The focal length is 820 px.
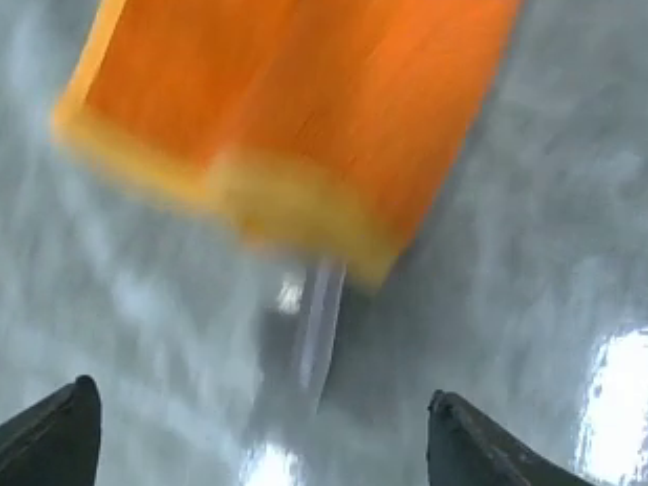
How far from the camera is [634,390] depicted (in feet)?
0.723

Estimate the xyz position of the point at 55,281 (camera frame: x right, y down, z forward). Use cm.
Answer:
(-8.0, 1.2, 24.1)

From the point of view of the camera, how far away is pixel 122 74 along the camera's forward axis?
0.223 meters

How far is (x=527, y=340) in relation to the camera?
0.224 metres

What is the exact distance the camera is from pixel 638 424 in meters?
0.220

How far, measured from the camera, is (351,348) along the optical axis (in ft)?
0.754

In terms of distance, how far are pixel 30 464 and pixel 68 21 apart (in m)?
0.167

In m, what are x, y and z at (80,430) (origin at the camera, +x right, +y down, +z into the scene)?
(-0.041, 0.032, 0.134)

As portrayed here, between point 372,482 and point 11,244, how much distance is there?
0.128 metres

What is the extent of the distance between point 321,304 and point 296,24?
0.077 meters

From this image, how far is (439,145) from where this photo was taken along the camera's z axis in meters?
0.189

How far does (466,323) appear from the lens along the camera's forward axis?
226 millimetres

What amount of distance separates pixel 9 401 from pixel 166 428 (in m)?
0.050

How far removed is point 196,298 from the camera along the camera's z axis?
9.28 inches

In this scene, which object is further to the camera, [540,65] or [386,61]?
[540,65]

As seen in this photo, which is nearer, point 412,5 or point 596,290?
point 412,5

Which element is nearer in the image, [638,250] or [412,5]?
[412,5]

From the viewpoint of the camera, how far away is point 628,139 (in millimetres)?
222

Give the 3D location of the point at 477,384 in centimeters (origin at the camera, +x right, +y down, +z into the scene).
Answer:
(4.2, 3.9, 22.6)

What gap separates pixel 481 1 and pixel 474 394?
0.103m

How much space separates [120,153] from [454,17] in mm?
92
